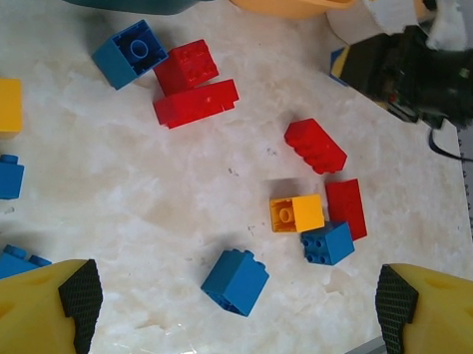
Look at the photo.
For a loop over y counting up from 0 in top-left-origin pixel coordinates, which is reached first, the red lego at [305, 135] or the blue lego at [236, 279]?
the red lego
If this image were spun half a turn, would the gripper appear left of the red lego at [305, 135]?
no
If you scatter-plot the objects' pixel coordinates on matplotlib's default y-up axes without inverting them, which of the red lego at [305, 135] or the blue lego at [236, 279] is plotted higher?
the blue lego
